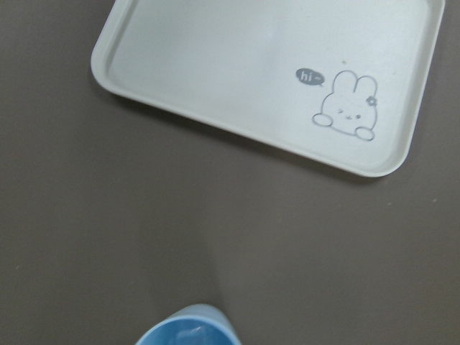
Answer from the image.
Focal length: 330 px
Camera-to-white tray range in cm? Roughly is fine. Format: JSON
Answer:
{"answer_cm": 32}
